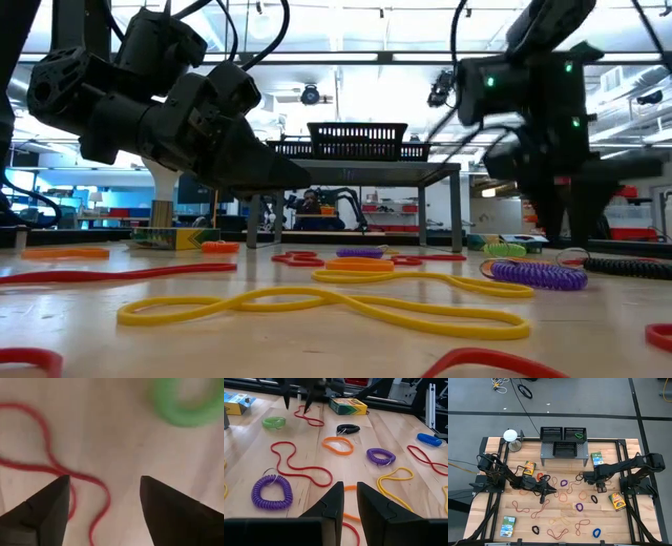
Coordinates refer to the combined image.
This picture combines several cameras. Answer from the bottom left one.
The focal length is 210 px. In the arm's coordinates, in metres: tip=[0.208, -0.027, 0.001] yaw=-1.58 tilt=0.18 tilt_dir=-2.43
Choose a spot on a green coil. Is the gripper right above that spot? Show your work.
Green coil: pixel (201, 386)
Spot straight below the gripper: (103, 466)
Offset right in the image ≈ 0.049 m
Offset up in the image ≈ 0.044 m
Image right, in the arm's axes = (cos(yaw), sin(yaw)) = (cos(-1.58), sin(-1.58)) = (-0.009, -1.000)
Image up, in the arm's axes = (-sin(yaw), cos(yaw)) = (1.000, -0.009)
Move = offset right * image right + offset up * image up = 0.049 * (-0.009, -1.000) + 0.044 * (1.000, -0.009) = (0.044, -0.049) m
Target = tip + move = (0.208, -0.027) + (0.044, -0.049) = (0.252, -0.076) m
Distance to move = sqrt(0.044^2 + (-0.049)^2) = 0.066 m
Lined up (within 0.02 m)? 0.066 >= 0.02, so no
